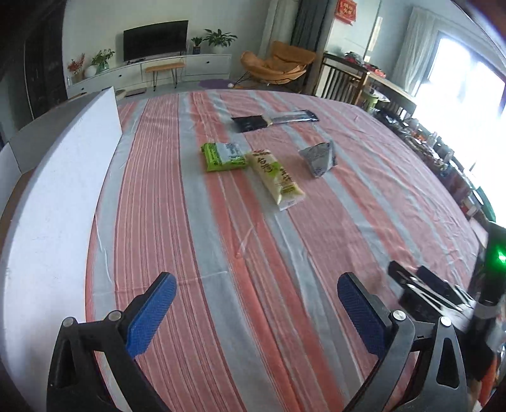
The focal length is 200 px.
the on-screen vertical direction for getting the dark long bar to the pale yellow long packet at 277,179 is down
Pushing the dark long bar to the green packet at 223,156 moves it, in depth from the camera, closer
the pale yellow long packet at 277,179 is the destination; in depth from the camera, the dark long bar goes closer
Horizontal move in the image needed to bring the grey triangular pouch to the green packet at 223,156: left.
